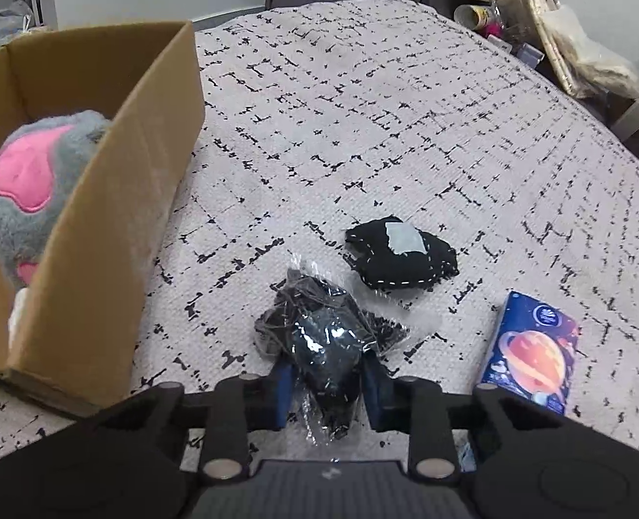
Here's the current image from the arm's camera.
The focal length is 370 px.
What's the depth to pixel (186, 77)?
Answer:
Around 17.1 cm.
How far back from the lens is pixel (370, 269)?
Answer:
The depth is 18.8 cm.
the depth at pixel (436, 377)?
Answer:
Approximately 17.1 cm.
Which sits closer to the camera, pixel (331, 455) or pixel (224, 461), in this frame?
Answer:
Pixel (224, 461) is closer.
Am I right that pixel (48, 157) is closer to the camera than pixel (368, 150), or not?
Answer:
Yes
Now find how far pixel (436, 377) is from pixel (48, 157).
Answer:
Around 21.3 cm, point to point.
